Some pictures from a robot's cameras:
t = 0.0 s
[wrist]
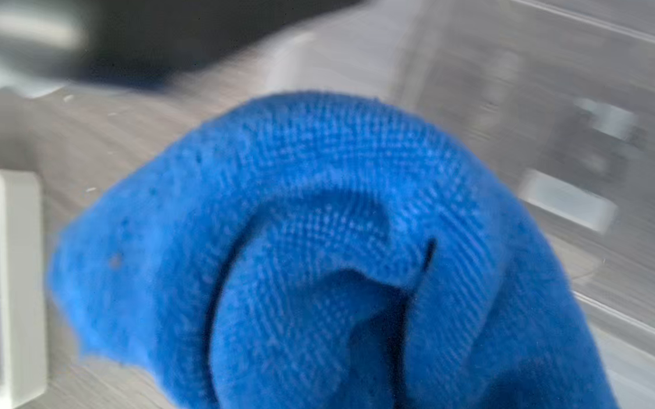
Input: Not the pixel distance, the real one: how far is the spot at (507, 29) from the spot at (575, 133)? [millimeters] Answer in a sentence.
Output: The distance of the spot at (507, 29) from the spot at (575, 133) is about 55 millimetres.
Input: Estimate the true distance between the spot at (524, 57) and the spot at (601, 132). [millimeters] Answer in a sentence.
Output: The spot at (524, 57) and the spot at (601, 132) sit about 46 millimetres from each other.
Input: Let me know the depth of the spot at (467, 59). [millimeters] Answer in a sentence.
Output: In camera coordinates, the spot at (467, 59) has a depth of 181 millimetres.
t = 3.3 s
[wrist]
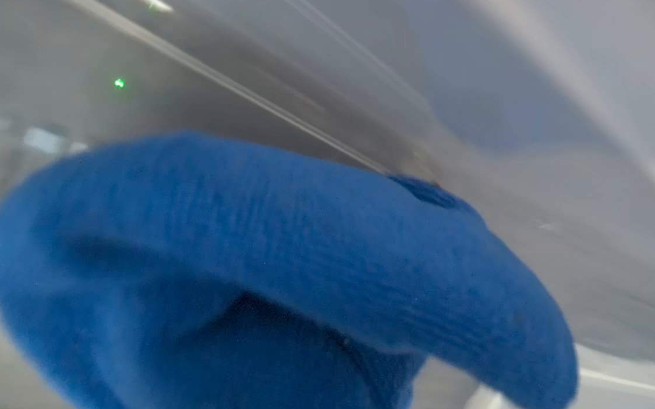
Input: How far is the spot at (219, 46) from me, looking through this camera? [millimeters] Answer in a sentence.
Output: The camera's distance to the spot at (219, 46) comes out to 105 millimetres.
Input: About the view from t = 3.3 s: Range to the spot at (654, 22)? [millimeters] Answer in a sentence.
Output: The spot at (654, 22) has a depth from the camera of 136 millimetres.
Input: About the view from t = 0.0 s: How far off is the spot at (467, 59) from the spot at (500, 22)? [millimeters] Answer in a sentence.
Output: In the real scene, the spot at (500, 22) and the spot at (467, 59) are separated by 22 millimetres, point to point.
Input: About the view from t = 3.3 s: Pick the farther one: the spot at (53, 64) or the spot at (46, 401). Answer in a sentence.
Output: Checking the spot at (53, 64) against the spot at (46, 401), the farther from the camera turns out to be the spot at (46, 401).
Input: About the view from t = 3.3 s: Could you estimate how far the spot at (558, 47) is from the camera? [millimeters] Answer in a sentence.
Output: Looking through the camera, the spot at (558, 47) is about 129 millimetres away.
